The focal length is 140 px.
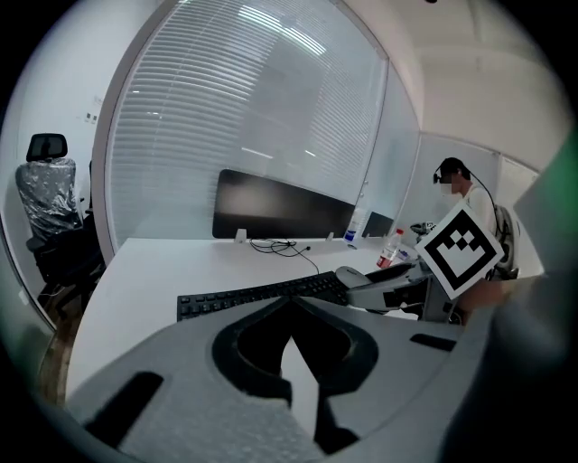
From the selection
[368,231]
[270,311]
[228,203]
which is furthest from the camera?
[368,231]

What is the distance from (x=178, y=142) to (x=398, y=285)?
590 millimetres

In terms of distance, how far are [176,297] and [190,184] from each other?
1.107ft

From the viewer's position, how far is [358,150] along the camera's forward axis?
2.313 ft

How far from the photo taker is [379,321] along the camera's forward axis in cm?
5.7

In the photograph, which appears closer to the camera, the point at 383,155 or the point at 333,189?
the point at 333,189

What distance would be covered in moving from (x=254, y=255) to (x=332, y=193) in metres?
0.54

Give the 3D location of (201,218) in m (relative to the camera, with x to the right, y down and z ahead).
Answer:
(-0.302, -0.045, 0.428)

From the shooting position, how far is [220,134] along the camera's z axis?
1.174ft

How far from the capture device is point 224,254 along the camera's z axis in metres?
0.41

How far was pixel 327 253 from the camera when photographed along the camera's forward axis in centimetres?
63.8

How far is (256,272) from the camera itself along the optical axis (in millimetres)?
377

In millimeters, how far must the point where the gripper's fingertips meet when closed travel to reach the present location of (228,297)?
203

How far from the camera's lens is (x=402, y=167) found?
1.15 meters

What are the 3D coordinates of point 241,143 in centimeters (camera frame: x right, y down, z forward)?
(-16.0, -30.0, 40.4)

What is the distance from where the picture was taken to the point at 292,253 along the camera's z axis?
543 mm

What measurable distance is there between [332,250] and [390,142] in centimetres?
106.6

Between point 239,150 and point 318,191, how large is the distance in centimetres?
41.0

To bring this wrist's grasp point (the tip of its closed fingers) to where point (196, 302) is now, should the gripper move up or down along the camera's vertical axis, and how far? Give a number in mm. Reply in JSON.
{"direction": "down", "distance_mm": 79}

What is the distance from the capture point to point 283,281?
1.225ft

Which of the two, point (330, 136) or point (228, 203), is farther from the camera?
point (330, 136)

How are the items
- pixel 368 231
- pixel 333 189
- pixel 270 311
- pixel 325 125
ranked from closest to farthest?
1. pixel 270 311
2. pixel 325 125
3. pixel 333 189
4. pixel 368 231

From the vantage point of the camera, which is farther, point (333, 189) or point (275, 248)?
point (333, 189)

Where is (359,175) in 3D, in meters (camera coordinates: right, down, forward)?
(0.465, -0.362, 0.796)

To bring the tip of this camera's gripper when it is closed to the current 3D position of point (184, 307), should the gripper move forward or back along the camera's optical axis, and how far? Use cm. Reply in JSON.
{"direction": "forward", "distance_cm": 8.0}

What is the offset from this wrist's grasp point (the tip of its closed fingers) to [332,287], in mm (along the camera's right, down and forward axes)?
(122, 111, 265)

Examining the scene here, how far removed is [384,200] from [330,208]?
827 millimetres
